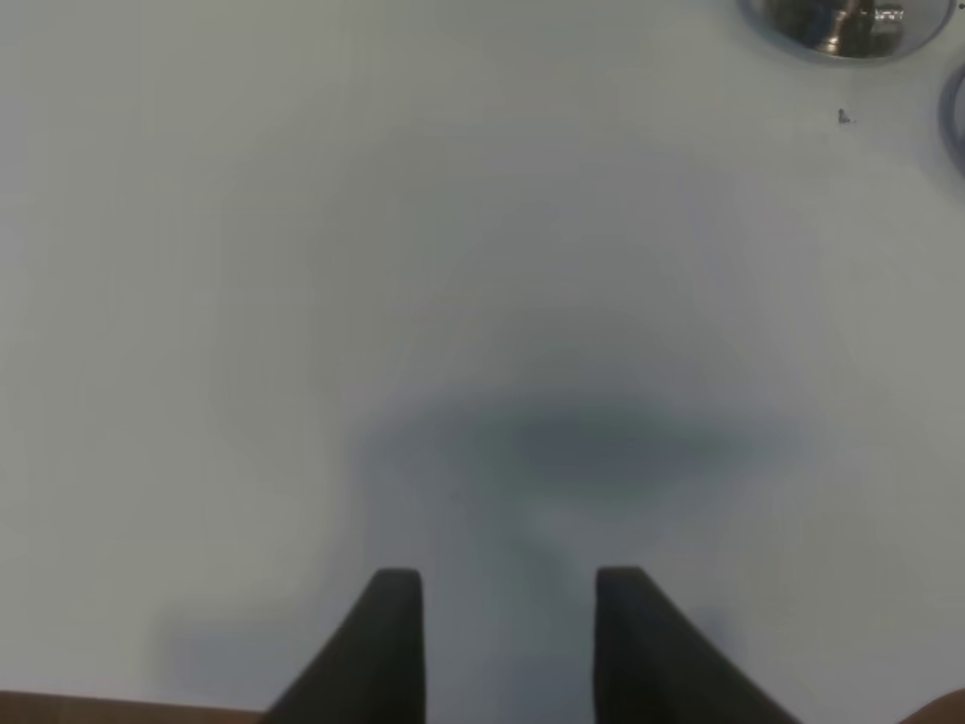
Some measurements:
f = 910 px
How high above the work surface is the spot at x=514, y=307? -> Its height is 0 mm.
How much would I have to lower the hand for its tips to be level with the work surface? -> The tips are 207 mm up.
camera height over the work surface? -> The camera is at 332 mm.
